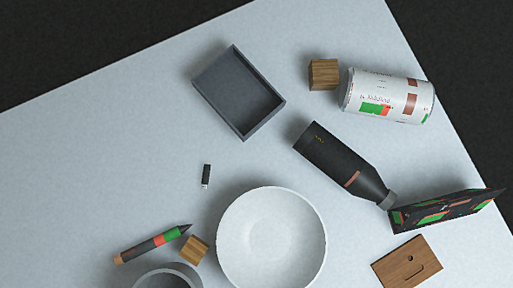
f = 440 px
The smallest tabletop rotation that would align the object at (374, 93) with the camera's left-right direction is 11°.
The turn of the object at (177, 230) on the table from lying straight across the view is 26°.
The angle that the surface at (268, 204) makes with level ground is 42°.
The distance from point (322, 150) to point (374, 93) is 10.7 cm.
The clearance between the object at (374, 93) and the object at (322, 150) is 3.6 cm.
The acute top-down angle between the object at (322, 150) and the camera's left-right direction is 39°.
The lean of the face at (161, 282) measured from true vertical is 90°.
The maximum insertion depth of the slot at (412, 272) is 0.4 cm.
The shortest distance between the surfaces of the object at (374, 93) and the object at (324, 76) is 0.8 cm.
